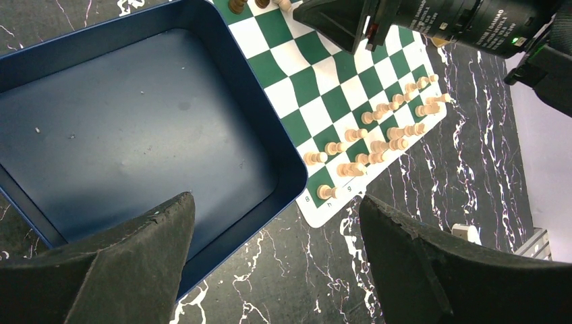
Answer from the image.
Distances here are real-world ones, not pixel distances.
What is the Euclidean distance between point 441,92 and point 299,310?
0.407 metres
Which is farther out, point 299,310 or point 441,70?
point 441,70
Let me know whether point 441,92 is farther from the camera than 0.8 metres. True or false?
false
